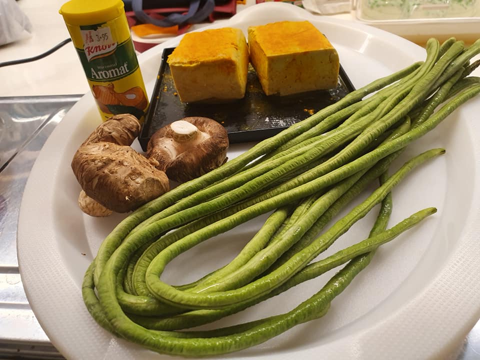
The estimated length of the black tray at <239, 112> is 16.5cm.
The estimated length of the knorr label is 7.6cm.
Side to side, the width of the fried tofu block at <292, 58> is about 7.5cm.
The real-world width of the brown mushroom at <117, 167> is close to 5.3cm.
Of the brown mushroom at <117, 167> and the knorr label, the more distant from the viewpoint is the knorr label.
